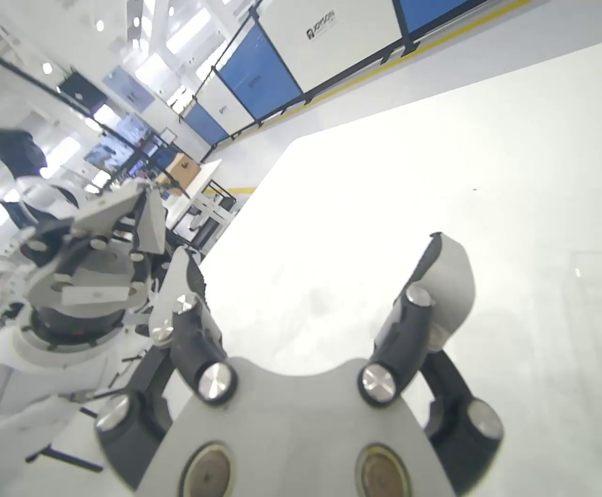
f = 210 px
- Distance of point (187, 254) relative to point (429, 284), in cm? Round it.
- About 11 centimetres
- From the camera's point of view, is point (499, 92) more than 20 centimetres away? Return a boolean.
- True
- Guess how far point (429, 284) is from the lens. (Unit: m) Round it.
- About 0.08 metres
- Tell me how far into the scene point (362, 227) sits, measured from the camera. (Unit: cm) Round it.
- About 32 centimetres
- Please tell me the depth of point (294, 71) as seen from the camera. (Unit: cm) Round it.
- About 274 centimetres
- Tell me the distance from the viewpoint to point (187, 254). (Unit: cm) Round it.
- About 10 centimetres
